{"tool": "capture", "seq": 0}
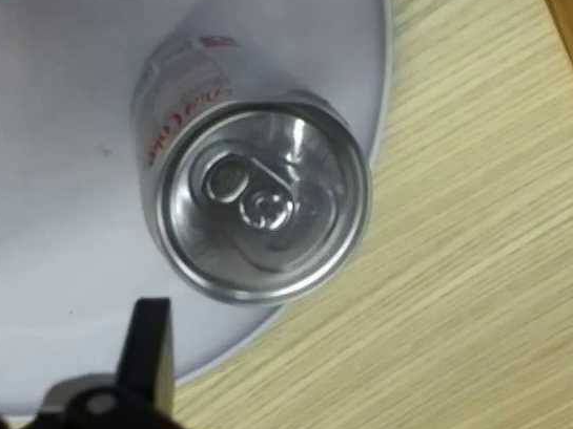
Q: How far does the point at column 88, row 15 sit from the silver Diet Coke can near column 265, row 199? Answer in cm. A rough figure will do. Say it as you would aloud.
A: Twelve centimetres
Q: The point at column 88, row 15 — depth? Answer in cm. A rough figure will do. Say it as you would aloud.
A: Twenty-six centimetres
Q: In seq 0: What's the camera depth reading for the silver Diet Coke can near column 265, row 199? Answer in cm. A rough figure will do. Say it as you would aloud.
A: Eighteen centimetres
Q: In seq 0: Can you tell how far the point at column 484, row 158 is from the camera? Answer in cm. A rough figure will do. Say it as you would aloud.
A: Thirty-one centimetres
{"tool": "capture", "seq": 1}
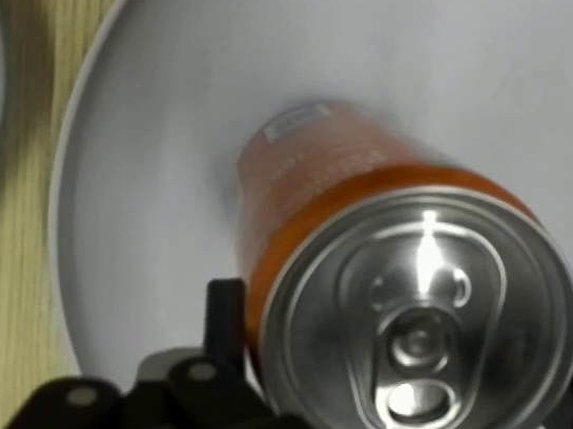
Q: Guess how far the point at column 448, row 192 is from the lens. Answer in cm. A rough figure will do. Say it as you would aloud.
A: Thirteen centimetres
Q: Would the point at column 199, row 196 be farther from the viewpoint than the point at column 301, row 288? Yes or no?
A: Yes
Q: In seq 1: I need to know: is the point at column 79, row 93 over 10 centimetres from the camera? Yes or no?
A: Yes
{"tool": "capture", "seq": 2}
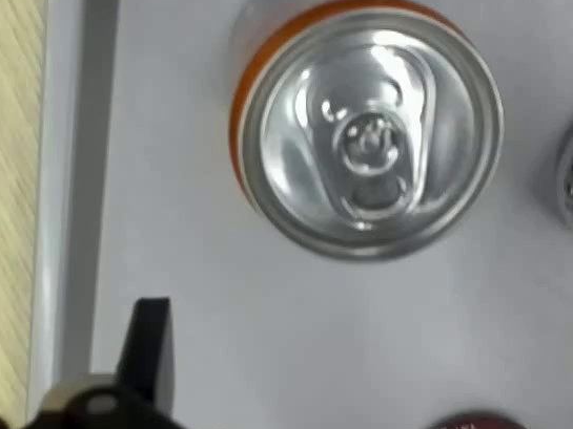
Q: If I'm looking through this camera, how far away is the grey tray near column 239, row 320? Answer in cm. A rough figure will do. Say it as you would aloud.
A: Twenty-nine centimetres
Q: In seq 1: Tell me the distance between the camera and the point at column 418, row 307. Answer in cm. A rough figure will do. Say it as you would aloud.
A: Fourteen centimetres
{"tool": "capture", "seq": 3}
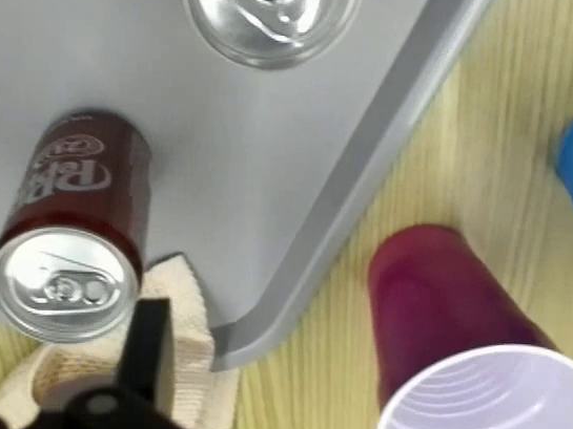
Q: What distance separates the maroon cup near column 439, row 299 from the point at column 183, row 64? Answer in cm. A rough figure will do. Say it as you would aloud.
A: Sixteen centimetres
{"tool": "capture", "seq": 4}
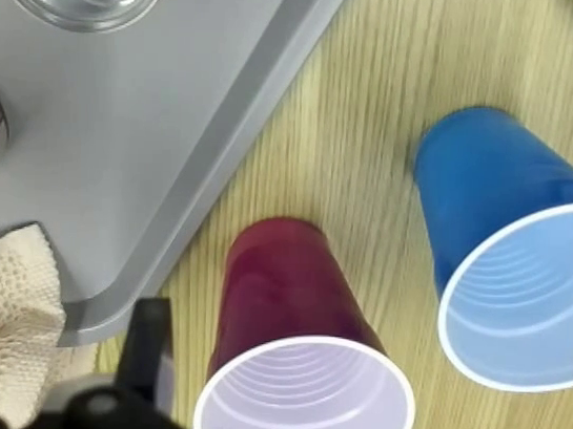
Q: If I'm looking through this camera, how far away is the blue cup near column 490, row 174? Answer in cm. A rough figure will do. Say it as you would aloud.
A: Thirty-two centimetres
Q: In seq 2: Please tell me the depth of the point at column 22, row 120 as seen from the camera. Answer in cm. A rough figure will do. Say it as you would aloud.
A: Twenty-six centimetres
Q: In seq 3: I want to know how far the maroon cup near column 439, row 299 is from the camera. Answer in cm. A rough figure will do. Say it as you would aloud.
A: Thirty-four centimetres
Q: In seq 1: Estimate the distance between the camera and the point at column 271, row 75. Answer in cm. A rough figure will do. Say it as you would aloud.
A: Twenty-two centimetres
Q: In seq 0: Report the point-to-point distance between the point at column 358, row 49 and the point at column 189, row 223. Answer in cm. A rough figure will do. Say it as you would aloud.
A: Twelve centimetres
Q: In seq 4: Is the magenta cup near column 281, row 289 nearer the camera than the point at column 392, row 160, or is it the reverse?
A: The magenta cup near column 281, row 289
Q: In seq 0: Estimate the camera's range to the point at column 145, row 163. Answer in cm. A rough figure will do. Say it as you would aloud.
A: Nineteen centimetres
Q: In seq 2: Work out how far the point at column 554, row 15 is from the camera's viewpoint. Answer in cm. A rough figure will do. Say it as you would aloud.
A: Twenty-six centimetres
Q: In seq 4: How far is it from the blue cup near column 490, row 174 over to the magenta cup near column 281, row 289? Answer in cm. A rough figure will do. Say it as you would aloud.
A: Ten centimetres
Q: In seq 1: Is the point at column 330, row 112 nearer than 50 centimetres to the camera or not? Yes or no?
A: Yes
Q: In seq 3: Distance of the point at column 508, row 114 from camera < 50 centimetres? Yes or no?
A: Yes
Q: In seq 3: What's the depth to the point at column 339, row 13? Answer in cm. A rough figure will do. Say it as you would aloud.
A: Twenty-four centimetres
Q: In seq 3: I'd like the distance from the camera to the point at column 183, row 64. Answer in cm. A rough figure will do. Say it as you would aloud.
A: Thirty-five centimetres
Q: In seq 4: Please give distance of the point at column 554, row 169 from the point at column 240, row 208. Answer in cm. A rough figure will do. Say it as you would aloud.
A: Sixteen centimetres
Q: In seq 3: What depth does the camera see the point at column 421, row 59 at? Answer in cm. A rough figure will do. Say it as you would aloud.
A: Thirty-five centimetres
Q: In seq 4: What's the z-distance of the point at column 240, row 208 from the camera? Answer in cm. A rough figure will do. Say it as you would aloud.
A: Forty centimetres
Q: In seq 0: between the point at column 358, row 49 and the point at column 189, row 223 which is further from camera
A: The point at column 358, row 49
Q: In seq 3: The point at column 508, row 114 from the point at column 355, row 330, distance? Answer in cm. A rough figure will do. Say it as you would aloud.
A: Fifteen centimetres
